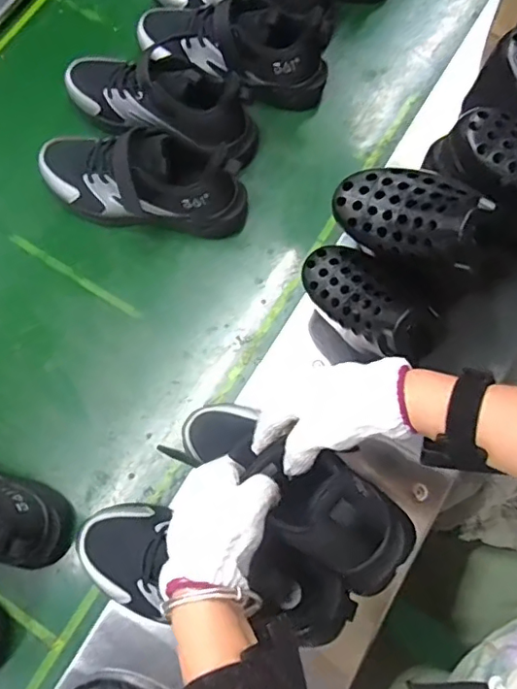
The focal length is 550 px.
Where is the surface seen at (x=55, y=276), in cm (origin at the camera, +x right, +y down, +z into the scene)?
(-24.7, -8.4, 66.6)

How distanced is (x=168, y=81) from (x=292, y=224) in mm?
216

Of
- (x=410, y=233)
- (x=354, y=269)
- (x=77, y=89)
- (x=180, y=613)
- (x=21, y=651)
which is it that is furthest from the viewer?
(x=77, y=89)

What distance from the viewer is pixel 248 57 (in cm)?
65.9

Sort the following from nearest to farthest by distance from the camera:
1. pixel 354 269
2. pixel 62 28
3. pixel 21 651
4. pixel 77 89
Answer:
pixel 354 269 < pixel 21 651 < pixel 77 89 < pixel 62 28

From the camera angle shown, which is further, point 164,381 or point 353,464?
point 353,464

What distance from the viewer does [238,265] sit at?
671 mm

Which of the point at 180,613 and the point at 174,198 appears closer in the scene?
the point at 180,613

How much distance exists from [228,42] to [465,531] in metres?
1.040

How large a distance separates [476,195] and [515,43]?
246mm

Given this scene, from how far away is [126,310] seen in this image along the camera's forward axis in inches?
25.56

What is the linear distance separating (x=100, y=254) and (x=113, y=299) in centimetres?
6.6

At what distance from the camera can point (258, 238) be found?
676 millimetres

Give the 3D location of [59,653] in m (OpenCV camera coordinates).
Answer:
(-0.197, 0.306, 0.550)

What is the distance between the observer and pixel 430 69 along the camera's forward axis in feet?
2.385

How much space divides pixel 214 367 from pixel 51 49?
0.508 meters

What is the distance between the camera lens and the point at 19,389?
62.3 cm

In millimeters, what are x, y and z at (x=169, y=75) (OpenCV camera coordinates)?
(-102, -310, 624)

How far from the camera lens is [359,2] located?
30.50 inches

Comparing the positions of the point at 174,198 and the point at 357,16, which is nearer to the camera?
the point at 174,198

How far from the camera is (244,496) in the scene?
1.390ft

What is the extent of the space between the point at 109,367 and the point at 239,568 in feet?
1.039

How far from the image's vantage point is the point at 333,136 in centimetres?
71.4
